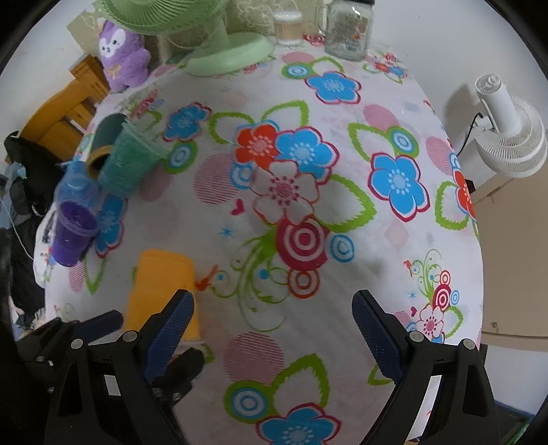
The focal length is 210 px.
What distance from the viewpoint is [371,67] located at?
0.851 feet

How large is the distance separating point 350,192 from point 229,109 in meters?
0.197

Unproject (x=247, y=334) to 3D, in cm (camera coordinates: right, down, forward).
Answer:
(-2.3, 9.3, 18.0)

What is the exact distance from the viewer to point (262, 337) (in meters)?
0.178

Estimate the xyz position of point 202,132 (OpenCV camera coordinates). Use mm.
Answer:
(-91, -133, 244)

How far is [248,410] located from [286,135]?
1.006 ft

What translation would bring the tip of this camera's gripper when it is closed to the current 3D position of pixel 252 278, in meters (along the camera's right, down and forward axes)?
(-0.020, 0.004, 0.063)

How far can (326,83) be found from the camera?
25.0cm

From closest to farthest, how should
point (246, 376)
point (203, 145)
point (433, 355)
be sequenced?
point (433, 355) < point (246, 376) < point (203, 145)

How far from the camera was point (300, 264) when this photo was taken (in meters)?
0.190

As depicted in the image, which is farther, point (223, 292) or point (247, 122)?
point (247, 122)

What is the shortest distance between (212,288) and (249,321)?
47 mm

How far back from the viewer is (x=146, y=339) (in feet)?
0.223

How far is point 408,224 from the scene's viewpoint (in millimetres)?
189

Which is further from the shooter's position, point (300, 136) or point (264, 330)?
point (300, 136)

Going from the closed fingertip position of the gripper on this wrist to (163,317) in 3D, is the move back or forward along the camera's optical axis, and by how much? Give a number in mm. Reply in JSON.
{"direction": "back", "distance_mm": 45}

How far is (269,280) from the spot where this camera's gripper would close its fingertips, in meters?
0.062

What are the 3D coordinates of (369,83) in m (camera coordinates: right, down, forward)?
(0.157, -0.243, 0.247)

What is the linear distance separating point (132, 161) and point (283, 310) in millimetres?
227

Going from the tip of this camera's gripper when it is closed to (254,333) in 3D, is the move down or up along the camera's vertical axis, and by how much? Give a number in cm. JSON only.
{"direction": "down", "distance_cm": 5.6}

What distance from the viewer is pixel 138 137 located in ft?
0.599

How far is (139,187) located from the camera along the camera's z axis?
0.769 feet

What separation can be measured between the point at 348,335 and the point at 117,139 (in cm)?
32.6

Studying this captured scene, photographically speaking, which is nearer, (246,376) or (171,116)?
(246,376)

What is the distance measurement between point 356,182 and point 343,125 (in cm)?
8.3

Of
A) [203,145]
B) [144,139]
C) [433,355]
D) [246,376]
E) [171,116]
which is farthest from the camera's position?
[171,116]

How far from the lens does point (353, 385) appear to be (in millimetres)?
155
